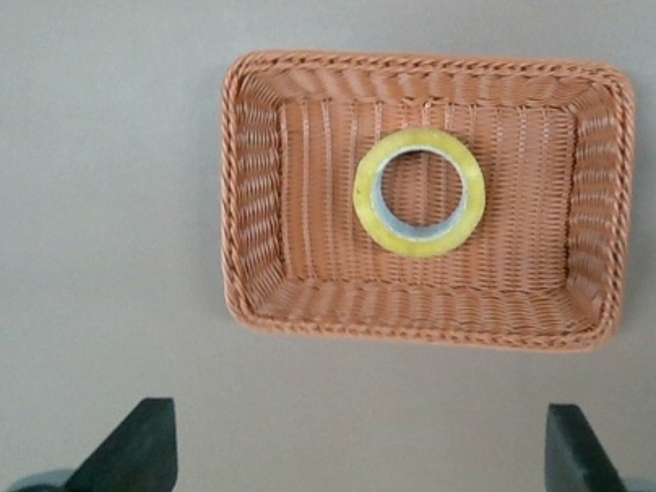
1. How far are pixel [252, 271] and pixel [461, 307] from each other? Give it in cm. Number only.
19.3
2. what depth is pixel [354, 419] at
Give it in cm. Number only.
63.4
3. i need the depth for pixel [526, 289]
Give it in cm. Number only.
57.6
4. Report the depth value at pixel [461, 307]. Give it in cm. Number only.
56.9
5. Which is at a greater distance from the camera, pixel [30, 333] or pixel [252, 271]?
pixel [30, 333]
